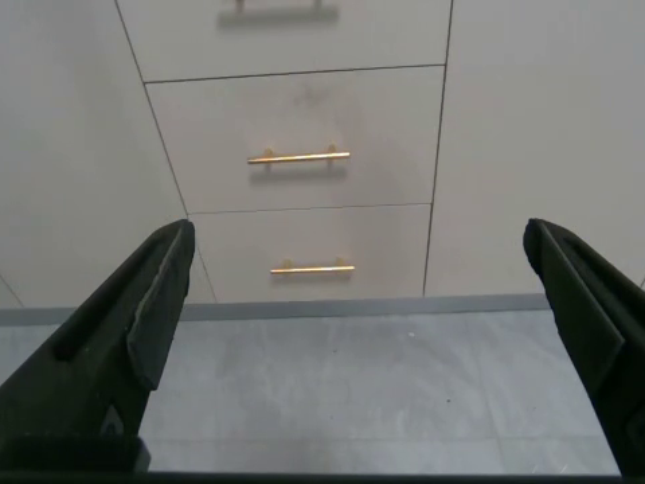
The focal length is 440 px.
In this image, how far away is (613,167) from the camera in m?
0.718

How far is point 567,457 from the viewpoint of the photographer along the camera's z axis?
0.705 meters

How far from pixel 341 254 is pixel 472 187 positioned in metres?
0.269

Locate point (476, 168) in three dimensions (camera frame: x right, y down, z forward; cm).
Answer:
(25.2, -12.0, 71.5)

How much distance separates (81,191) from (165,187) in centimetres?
14.6

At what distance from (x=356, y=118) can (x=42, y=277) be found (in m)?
0.718

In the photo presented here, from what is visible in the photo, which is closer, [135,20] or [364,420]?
[135,20]

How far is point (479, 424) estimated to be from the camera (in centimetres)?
75.0

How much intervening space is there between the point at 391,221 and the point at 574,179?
0.316 meters

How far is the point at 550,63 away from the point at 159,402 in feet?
2.833

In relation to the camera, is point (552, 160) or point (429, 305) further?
point (429, 305)

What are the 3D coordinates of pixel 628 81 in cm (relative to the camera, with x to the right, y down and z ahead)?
(44.0, -23.2, 61.8)

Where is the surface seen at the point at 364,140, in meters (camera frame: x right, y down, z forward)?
(0.065, -0.157, 0.676)

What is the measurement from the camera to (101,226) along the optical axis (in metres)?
0.792

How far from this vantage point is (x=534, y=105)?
2.104 feet

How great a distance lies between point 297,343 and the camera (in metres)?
0.887

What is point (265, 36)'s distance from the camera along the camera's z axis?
569 mm

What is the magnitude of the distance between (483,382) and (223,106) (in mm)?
654

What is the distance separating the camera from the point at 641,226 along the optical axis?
0.806 meters

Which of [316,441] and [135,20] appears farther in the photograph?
[316,441]

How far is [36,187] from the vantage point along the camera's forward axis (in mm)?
734
